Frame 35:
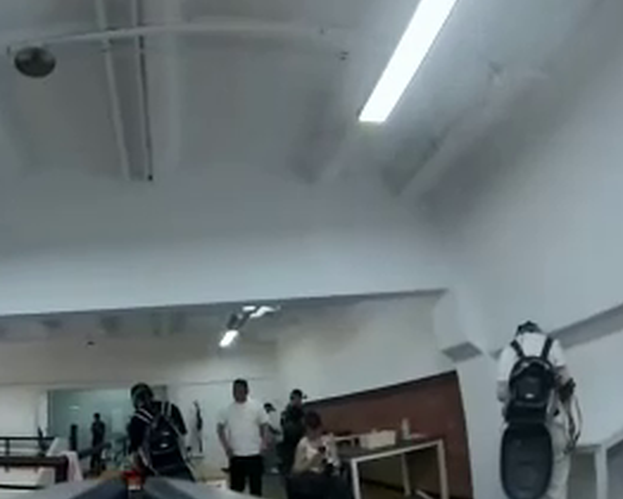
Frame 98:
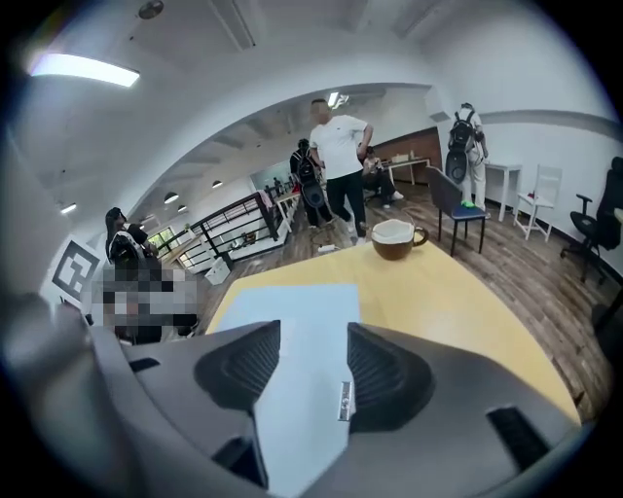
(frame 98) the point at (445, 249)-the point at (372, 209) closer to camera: the point at (445, 249)
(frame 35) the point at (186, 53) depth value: 236 centimetres
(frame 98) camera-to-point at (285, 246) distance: 255 centimetres
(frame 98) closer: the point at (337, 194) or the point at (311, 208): the point at (337, 194)
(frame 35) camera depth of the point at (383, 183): 419 centimetres
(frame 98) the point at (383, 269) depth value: 32 centimetres
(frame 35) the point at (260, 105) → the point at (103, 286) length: 200 centimetres
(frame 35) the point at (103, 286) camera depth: 254 centimetres
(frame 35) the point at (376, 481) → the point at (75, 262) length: 541 centimetres
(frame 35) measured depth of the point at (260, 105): 301 centimetres
